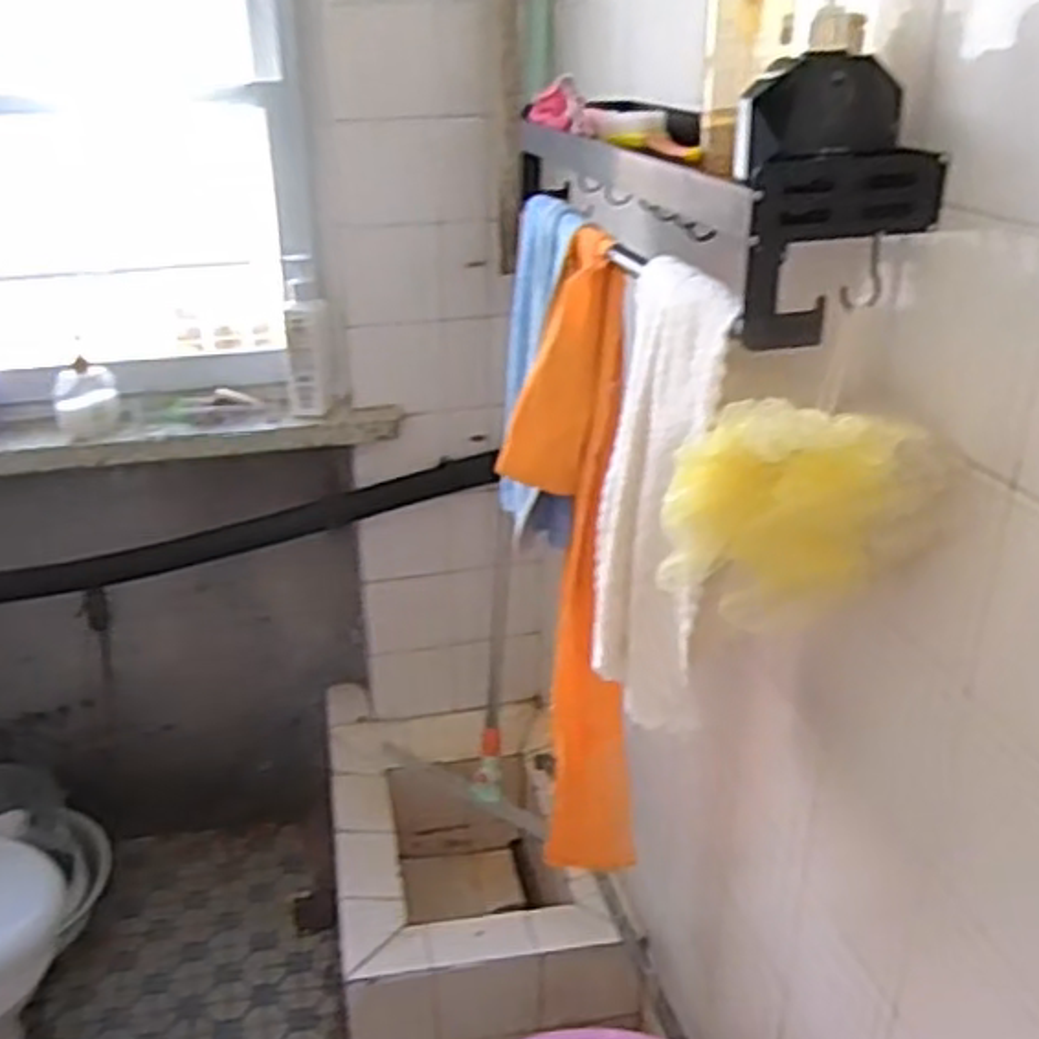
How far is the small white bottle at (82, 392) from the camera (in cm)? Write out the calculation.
Edge pixels: (81, 355), (81, 440)
Real size ~ 14.1 cm
Size in pixels = 440 - 355 = 85 px
Focal length ~ 1040 px
Distance from the camera = focal length * real size / size in pixels = 1040 * 14.1 / 85 = 172.5 cm
